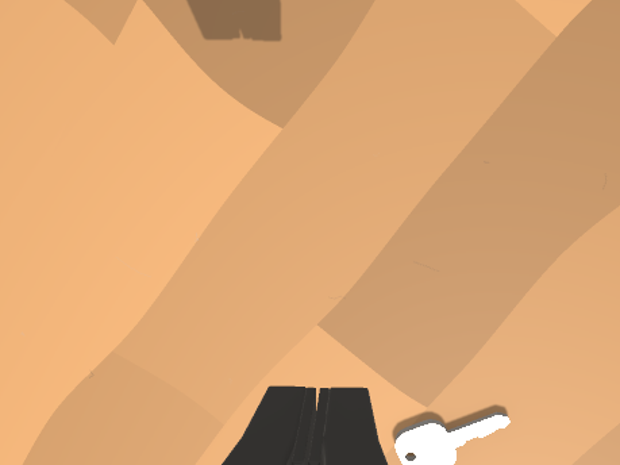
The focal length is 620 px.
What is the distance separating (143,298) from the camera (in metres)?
0.226

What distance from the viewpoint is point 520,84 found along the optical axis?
19.6 centimetres

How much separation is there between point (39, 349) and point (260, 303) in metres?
0.085

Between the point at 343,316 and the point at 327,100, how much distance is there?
0.246 feet

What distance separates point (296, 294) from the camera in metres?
0.220

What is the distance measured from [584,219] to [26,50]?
191 millimetres

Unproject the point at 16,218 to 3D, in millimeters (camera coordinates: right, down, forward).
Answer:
(-102, -5, 224)

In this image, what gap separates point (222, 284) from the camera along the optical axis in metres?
0.222

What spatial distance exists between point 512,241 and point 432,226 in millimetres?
28

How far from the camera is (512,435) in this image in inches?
8.82

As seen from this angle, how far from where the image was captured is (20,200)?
22.2 centimetres

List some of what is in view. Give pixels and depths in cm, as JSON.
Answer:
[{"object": "key", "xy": [441, 442], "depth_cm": 22.4}]

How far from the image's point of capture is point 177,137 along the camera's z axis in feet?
0.693

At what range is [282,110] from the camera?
206 mm

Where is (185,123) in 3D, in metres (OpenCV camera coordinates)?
(-0.041, -0.036, 0.210)
